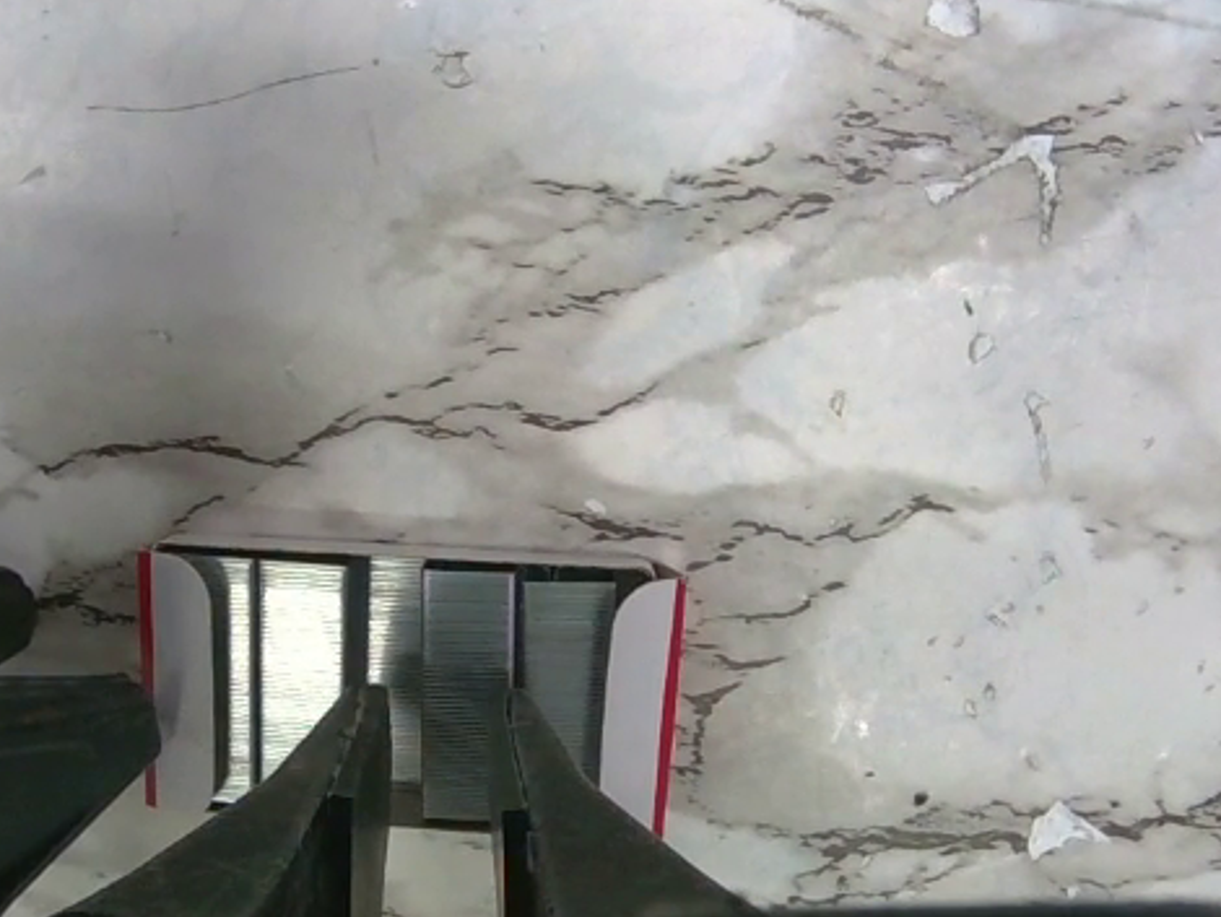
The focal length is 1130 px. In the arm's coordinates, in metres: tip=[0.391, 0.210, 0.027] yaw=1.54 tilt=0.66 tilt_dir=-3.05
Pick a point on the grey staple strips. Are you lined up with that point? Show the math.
Grey staple strips: at (292, 648)
Going straight down, the gripper lands at: (449, 701)
Error right in the image ≈ -0.021 m
Error up in the image ≈ 0.006 m
Image right, in the arm's axes = (cos(yaw), sin(yaw)) = (cos(1.54), sin(1.54)) = (0.031, 1.000)
Image up, in the arm's axes = (-sin(yaw), cos(yaw)) = (-1.000, 0.031)
Move = error right × image right + error up × image up = -0.021 × (0.031, 1.000) + 0.006 × (-1.000, 0.031) = (-0.007, -0.021) m
Target = tip + move = (0.391, 0.210) + (-0.007, -0.021) = (0.384, 0.189) m
Distance to move = √((-0.007)² + (-0.021)²) = 0.022 m
Lined up (within 0.02 m)? 0.022 ≥ 0.02, so no
